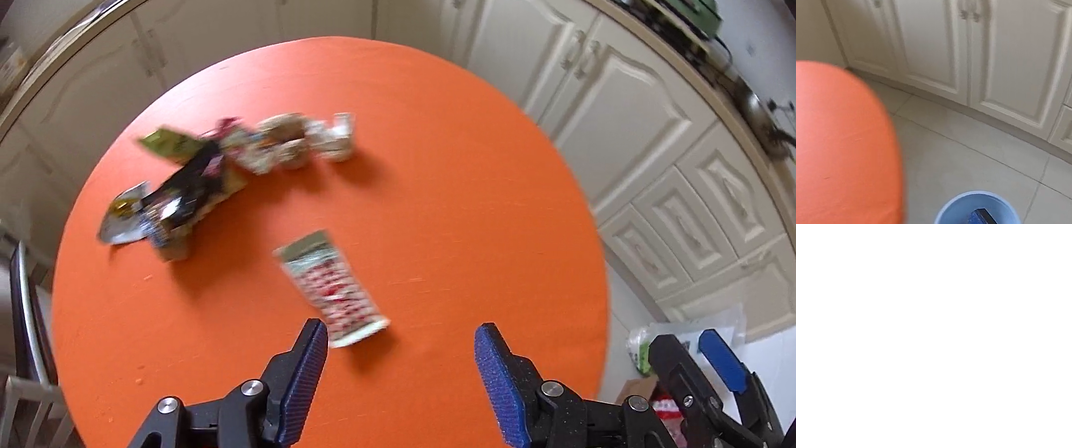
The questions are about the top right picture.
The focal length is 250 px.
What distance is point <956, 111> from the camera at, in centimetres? 122.0
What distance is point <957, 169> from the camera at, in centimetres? 99.8
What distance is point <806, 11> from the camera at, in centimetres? 104.7
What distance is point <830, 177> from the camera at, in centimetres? 21.4
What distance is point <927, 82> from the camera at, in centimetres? 117.3
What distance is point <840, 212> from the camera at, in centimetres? 18.9
